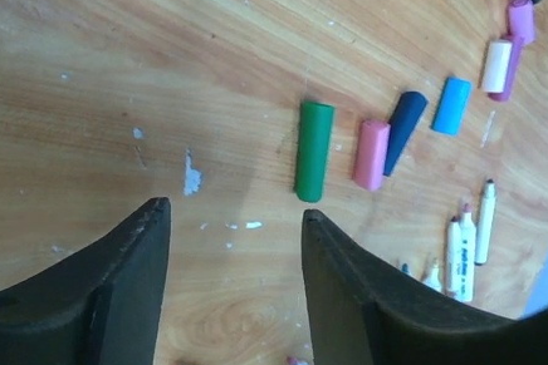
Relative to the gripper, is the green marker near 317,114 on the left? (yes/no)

no

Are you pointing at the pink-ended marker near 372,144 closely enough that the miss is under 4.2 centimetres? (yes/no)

no

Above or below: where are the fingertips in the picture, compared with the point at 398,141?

below

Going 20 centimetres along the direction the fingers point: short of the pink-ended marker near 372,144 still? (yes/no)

no

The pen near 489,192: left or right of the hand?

right

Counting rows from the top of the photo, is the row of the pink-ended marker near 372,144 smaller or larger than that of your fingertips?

smaller

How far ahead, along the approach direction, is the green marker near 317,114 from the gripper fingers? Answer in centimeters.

5

